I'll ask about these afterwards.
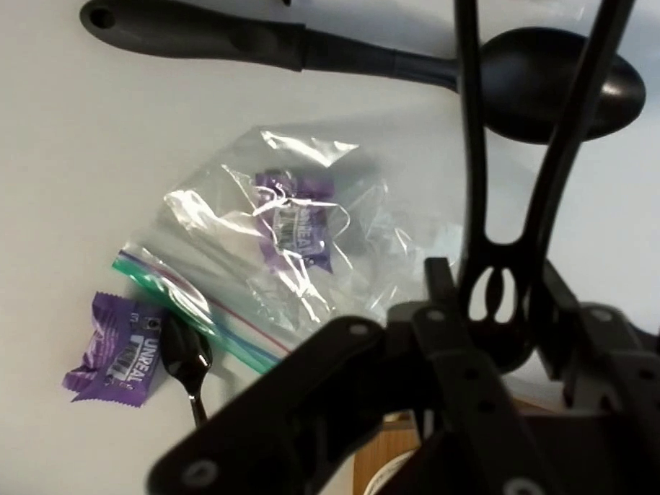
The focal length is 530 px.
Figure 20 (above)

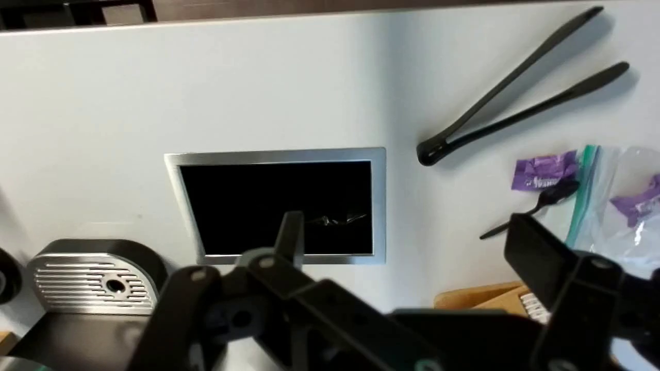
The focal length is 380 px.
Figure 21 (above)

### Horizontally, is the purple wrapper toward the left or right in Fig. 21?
right

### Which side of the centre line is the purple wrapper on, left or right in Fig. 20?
left

